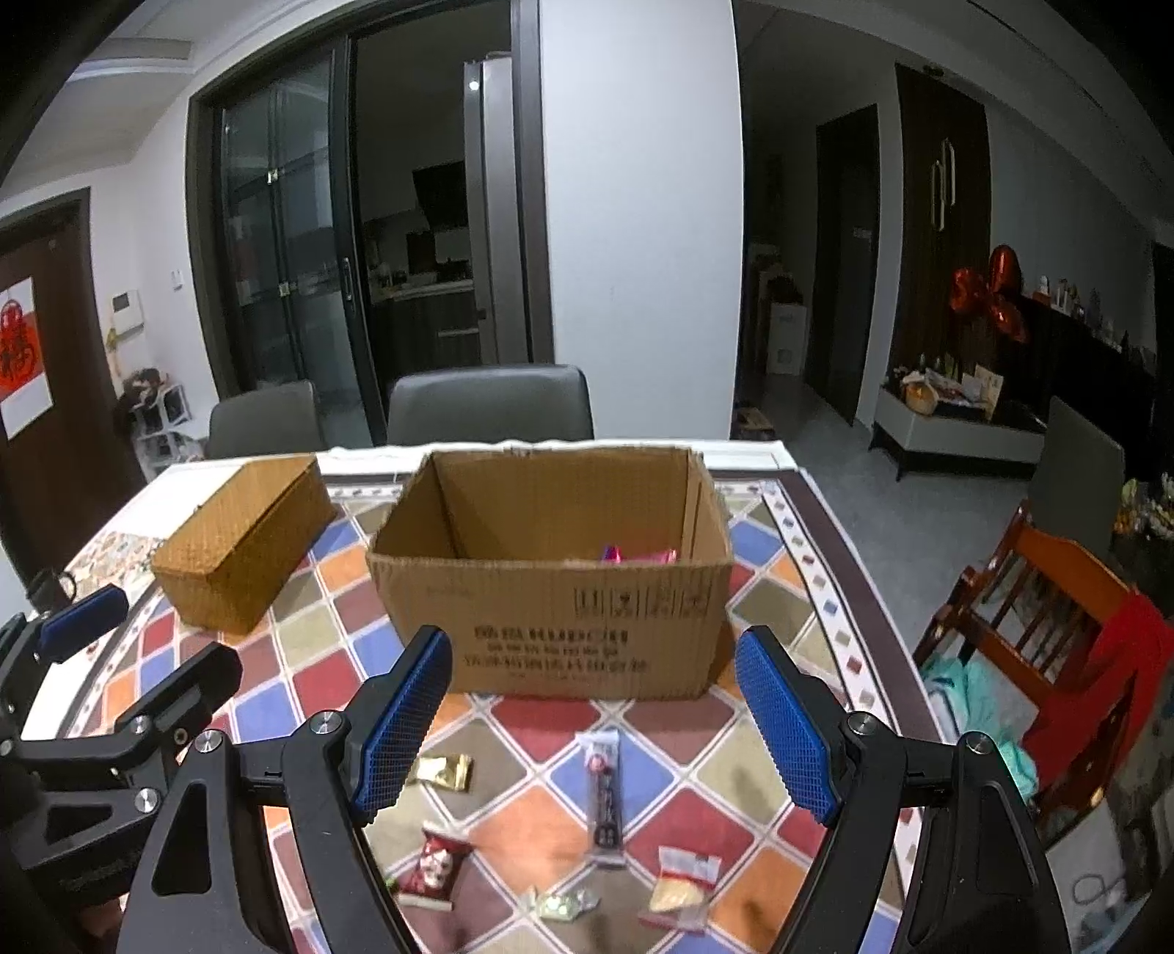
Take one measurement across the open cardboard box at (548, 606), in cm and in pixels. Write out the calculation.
Physical size ≈ 20.7 cm
Opposite edges: (547, 698), (552, 444)
Size in the image = sqrt((552 - 547)^2 + (698 - 444)^2) = 254 px
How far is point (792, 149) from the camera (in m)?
2.568
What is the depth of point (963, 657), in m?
0.478
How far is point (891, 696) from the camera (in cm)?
30.7
